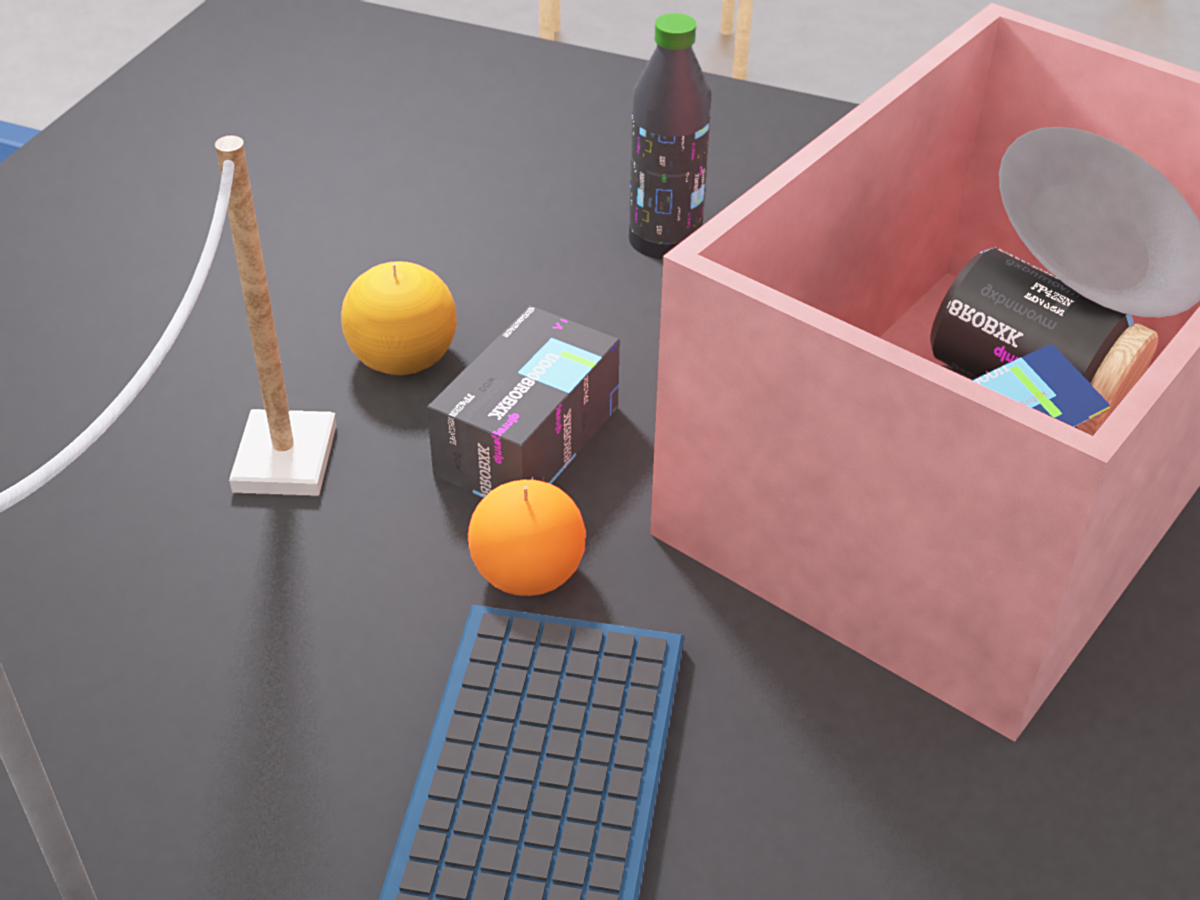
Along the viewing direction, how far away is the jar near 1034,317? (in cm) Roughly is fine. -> Close to 89 cm.
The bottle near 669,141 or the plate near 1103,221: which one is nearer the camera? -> the plate
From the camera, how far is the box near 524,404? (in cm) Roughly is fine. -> It's about 98 cm away.
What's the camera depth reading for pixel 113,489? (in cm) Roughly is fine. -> Its depth is about 101 cm.
